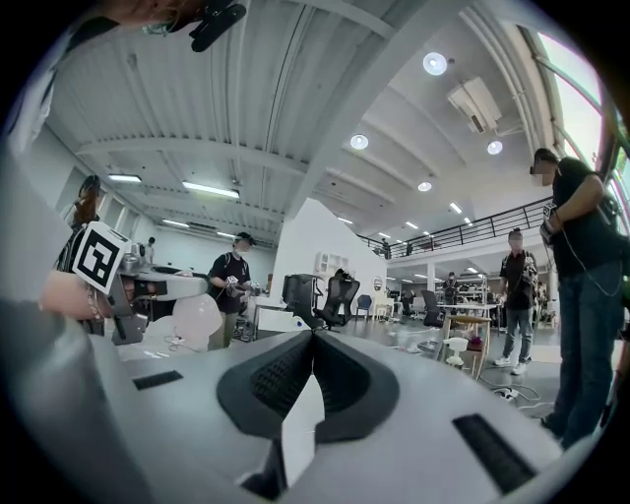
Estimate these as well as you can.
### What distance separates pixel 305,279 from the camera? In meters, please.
Close to 2.84 meters.

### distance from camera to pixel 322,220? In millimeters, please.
Roughly 4502 millimeters from the viewpoint.

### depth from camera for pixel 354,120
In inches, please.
Pixel 354,120 sits about 42 inches away.

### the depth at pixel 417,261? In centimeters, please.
Roughly 558 centimeters.

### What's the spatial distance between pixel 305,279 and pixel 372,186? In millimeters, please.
About 6290 millimeters apart.

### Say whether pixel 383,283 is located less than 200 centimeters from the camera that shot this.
no

